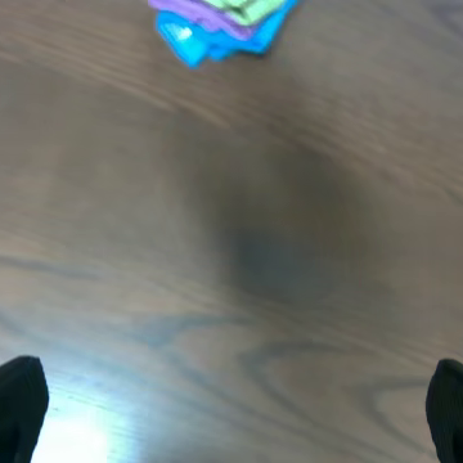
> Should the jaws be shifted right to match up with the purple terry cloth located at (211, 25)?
no
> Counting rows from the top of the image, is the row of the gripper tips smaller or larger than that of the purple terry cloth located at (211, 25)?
The row number is larger for the gripper tips.
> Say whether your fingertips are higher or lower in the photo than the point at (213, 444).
In the photo, the fingertips appear higher than the point at (213, 444).
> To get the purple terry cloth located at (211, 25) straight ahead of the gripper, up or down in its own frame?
It's up.
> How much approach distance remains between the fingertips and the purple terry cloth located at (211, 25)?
About 38.5 cm, forward only.
